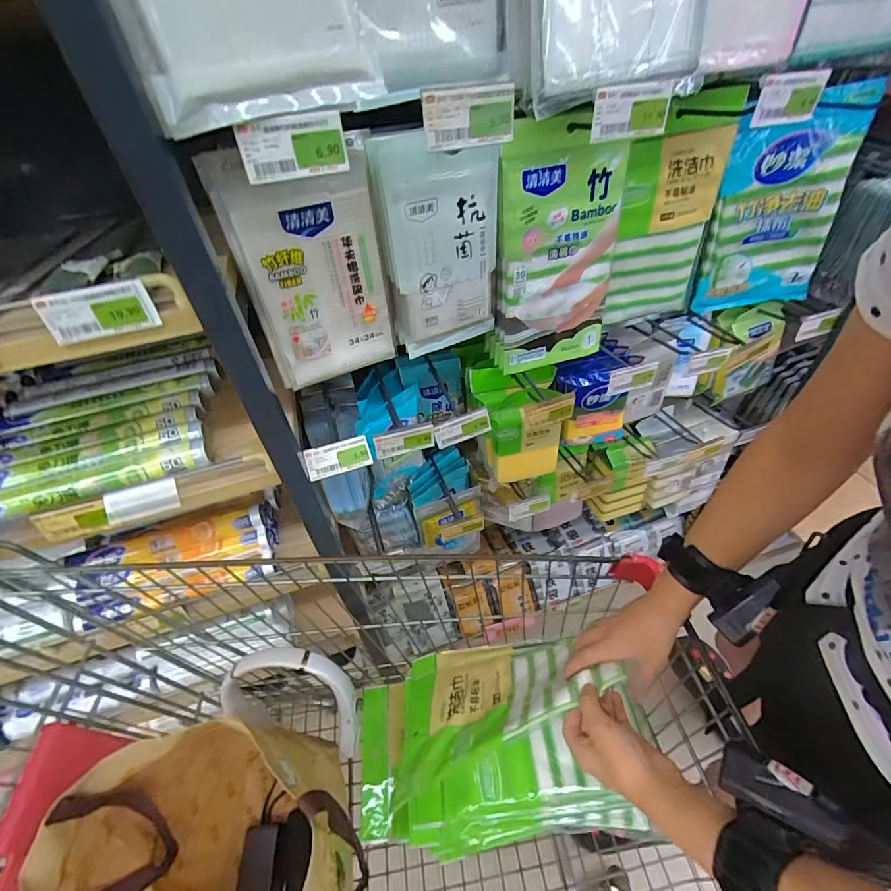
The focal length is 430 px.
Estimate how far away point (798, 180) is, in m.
0.657
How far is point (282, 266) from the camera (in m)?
0.490
